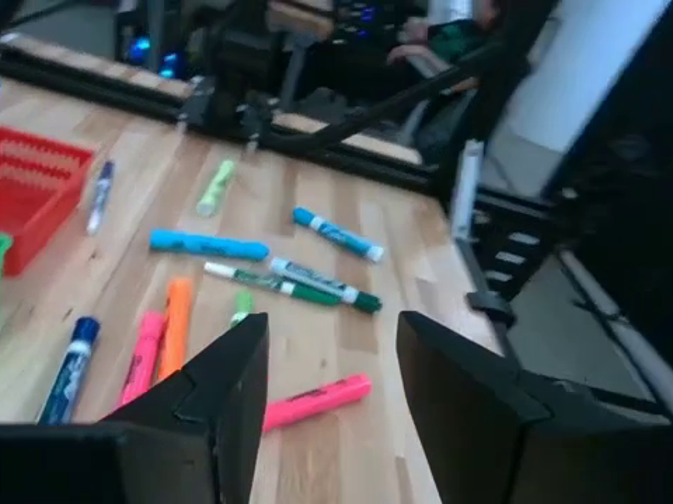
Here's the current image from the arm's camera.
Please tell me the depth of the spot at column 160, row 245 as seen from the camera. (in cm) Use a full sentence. From where the picture was taken, the spot at column 160, row 245 is about 43.1 cm away.
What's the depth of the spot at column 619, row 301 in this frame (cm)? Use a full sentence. The spot at column 619, row 301 is at a depth of 239.1 cm.
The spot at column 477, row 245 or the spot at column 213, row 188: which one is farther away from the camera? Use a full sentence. Out of the spot at column 477, row 245 and the spot at column 213, row 188, the one further from the camera is the spot at column 477, row 245.
